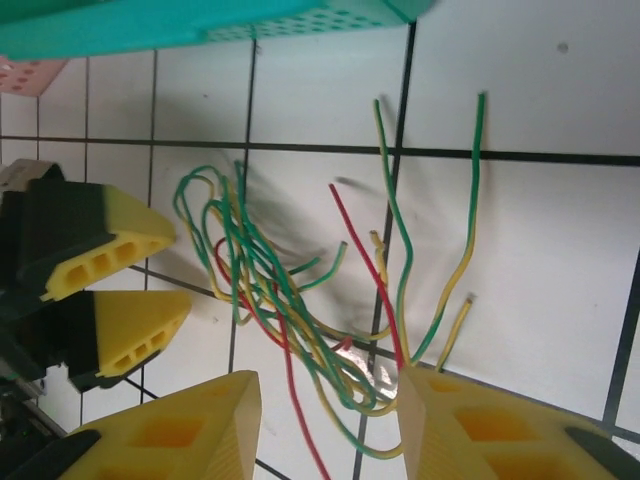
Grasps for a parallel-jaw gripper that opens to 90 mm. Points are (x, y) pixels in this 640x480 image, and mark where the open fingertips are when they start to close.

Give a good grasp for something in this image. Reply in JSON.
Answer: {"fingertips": [[424, 277], [482, 301]]}

